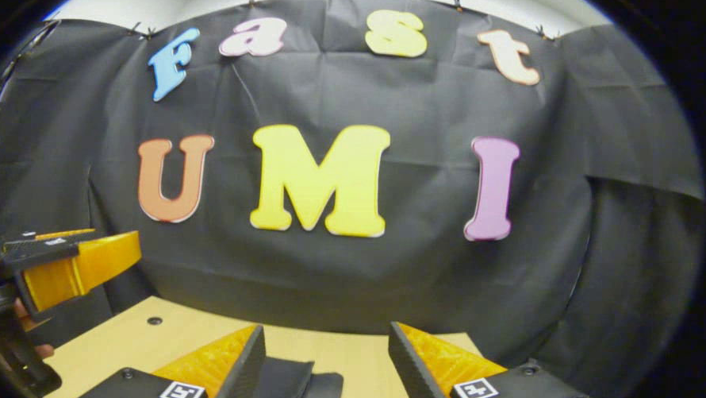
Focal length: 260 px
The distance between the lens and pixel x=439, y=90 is 66 centimetres.
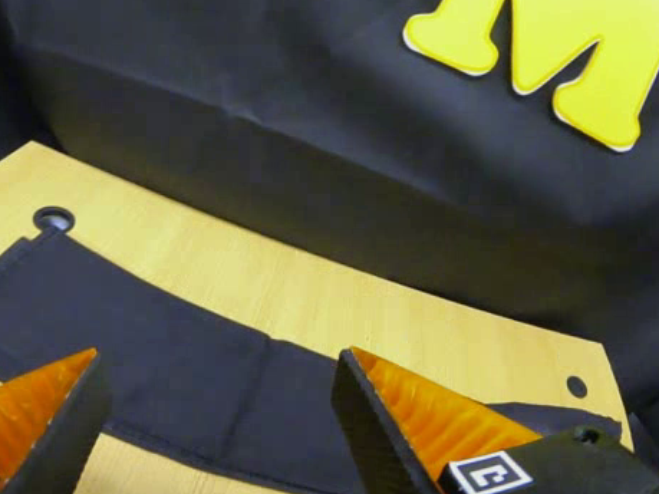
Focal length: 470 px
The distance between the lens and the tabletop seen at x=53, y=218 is 49 centimetres.
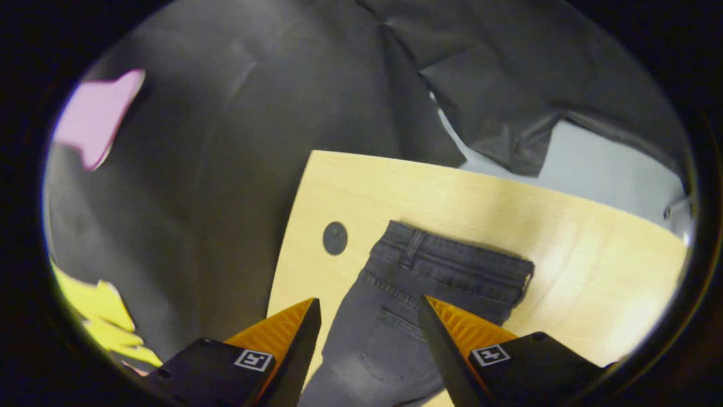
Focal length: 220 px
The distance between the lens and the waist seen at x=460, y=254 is 19 centimetres.
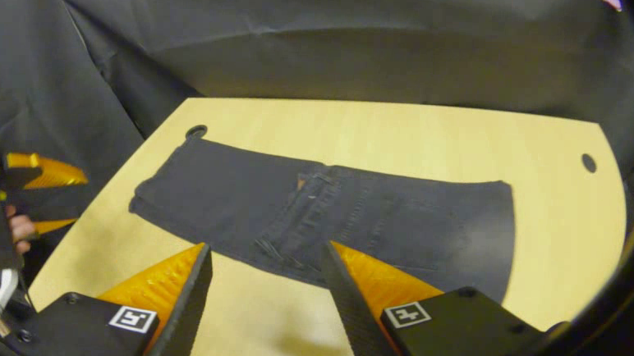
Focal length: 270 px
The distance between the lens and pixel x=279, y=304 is 29 centimetres.
